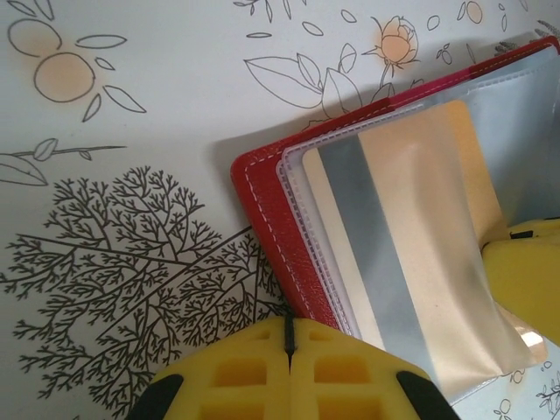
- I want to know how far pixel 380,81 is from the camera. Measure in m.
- Pixel 380,81 sits about 0.117 m away.
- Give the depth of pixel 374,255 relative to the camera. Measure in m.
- I'd estimate 0.097 m.
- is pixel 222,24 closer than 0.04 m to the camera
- no
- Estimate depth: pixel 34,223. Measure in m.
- Pixel 34,223 sits about 0.075 m away.
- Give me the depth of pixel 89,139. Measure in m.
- It's 0.080 m away.
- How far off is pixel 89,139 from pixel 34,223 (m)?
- Estimated: 0.022 m.
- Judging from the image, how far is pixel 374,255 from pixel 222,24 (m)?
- Close to 0.078 m.
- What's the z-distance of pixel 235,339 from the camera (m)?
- It's 0.078 m away.
